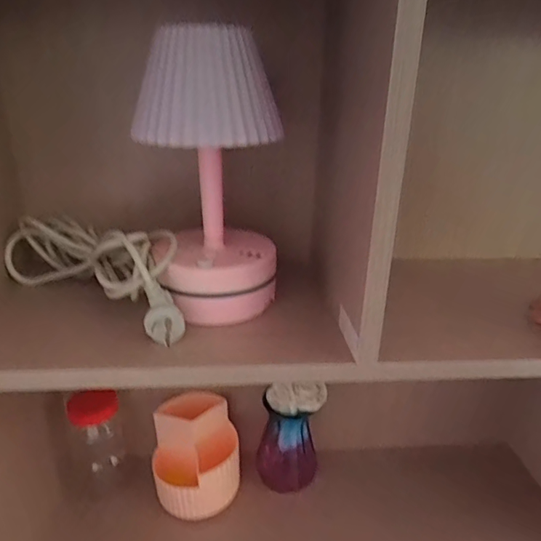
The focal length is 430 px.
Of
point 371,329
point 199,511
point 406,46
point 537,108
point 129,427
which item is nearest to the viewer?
point 406,46

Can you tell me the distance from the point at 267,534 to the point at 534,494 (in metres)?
0.408

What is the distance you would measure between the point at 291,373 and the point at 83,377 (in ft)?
0.540

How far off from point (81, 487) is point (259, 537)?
0.251 meters

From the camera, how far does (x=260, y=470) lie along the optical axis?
649 mm

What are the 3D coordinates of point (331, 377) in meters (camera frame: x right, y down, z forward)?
(0.050, 0.088, 0.357)

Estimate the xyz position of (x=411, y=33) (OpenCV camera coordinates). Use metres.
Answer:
(0.090, -0.152, 0.277)

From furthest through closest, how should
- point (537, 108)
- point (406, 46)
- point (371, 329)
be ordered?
1. point (537, 108)
2. point (371, 329)
3. point (406, 46)

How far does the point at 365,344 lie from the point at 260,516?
0.403m

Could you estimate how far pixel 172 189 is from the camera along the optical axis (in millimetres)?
547

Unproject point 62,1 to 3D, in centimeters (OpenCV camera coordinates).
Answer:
(-22.8, -29.5, 47.4)

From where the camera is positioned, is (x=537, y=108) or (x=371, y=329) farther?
(x=537, y=108)

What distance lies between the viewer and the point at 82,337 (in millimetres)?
535

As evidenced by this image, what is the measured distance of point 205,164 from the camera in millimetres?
404

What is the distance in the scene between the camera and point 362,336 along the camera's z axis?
35.3 cm

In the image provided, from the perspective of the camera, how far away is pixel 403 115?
0.292 metres

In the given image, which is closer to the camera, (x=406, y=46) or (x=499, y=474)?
(x=406, y=46)

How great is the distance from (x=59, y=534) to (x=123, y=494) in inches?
3.34

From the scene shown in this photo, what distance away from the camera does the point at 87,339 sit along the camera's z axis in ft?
1.749

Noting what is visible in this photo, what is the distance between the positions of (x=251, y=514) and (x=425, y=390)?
1.491 ft

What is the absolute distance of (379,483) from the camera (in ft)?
2.201

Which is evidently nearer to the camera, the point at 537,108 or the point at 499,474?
the point at 537,108

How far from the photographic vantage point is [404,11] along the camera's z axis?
0.875ft
